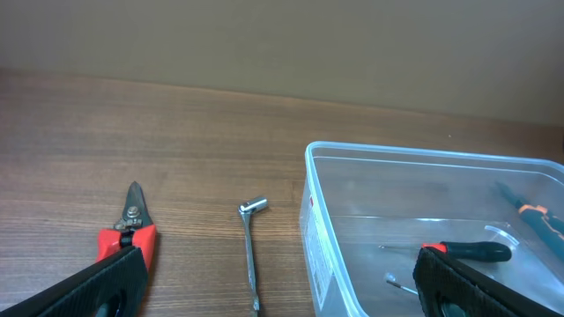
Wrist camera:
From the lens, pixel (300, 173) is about 40.7 cm away.
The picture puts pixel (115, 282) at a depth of 7.9 cm.
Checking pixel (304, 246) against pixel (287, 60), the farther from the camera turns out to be pixel (287, 60).
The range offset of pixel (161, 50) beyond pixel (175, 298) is 30.7 cm.
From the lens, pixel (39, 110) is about 43.6 cm away.
